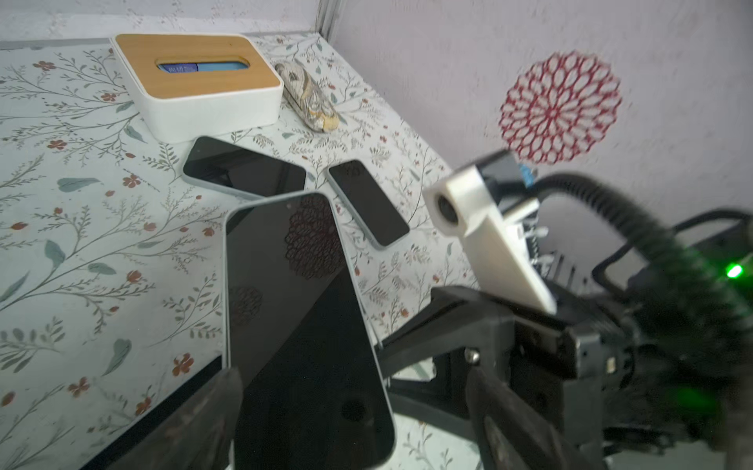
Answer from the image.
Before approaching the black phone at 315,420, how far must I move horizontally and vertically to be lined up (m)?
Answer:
left 0.020; down 0.040
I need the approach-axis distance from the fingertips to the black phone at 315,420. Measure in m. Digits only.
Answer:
0.010
